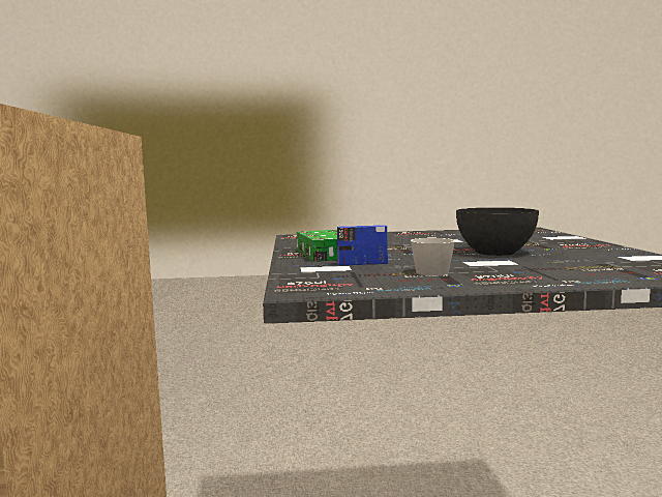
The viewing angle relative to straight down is 82°.
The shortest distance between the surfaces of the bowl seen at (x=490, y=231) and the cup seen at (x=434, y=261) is 0.142 metres.
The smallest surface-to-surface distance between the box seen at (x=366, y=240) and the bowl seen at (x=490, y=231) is 0.167 metres.
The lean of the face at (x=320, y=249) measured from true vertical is 0°.
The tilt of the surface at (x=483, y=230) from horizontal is 72°.
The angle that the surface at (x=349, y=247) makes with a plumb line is 0°.
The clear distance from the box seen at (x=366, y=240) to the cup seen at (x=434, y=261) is 0.075 metres.
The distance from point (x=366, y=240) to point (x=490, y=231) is 0.238 metres.
